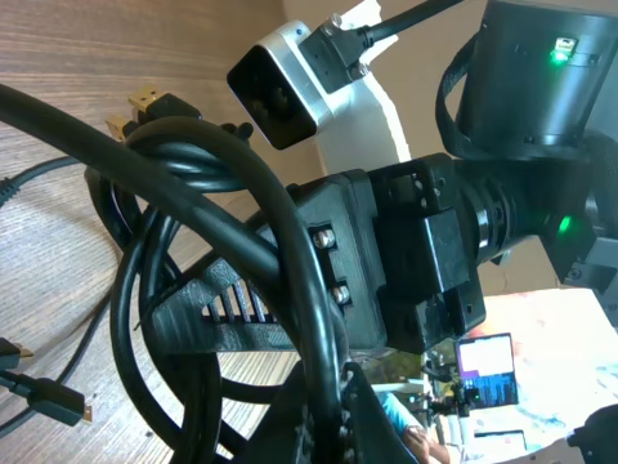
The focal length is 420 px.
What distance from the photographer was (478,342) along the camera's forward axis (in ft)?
7.92

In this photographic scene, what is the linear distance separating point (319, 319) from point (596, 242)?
0.531ft

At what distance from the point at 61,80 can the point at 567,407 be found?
313.5 cm

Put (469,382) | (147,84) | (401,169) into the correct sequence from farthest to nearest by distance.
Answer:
(469,382)
(147,84)
(401,169)

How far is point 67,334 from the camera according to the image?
0.28 metres

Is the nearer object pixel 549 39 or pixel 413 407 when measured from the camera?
pixel 549 39

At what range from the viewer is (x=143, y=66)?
38.6cm

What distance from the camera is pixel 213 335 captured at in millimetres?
118

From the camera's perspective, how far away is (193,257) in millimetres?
416

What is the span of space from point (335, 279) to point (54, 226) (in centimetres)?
23.1

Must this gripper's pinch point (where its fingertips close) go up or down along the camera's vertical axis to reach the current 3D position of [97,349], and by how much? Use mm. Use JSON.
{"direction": "down", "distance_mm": 48}

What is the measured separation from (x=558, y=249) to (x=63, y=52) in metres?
0.35

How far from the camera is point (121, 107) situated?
1.155 feet

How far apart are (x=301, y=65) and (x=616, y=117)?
0.14 m

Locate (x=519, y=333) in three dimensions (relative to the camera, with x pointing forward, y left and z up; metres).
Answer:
(2.486, -1.294, -0.621)

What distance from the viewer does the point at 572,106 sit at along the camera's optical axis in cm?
17.7

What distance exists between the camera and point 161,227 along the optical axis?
0.12 metres

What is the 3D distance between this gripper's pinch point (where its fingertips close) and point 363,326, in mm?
38

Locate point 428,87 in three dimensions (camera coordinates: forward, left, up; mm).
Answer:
(764, -222, 269)

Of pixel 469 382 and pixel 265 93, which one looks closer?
pixel 265 93

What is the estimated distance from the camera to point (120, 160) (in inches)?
3.10

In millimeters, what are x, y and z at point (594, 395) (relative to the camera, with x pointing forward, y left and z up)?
(2492, -1784, -1020)

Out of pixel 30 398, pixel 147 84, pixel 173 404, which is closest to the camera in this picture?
pixel 30 398

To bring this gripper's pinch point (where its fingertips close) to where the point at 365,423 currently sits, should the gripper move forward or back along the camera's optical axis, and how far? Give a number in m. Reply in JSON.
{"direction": "back", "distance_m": 0.031}

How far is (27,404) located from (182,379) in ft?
0.59

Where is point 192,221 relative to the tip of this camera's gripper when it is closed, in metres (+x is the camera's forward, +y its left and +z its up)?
(-0.015, 0.026, 0.036)
